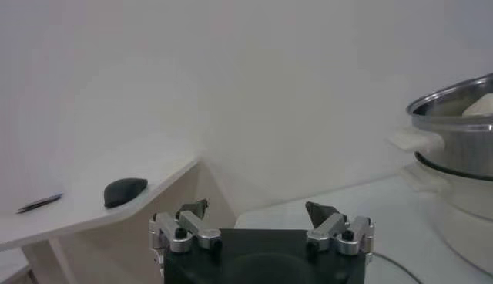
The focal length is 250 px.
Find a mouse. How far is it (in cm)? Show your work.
Pixel: (122, 191)
Edge pixels: (104, 197), (147, 183)
Span in pixels = √((147 − 104)² + (197 − 183)²) = 45 px
Physical span ≈ 8.4 cm
Depth = focal length × physical span ÷ span in pixels = 250 × 8.4 ÷ 45 = 46.7 cm
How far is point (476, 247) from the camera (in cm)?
32.0
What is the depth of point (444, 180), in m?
0.319
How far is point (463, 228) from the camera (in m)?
0.328
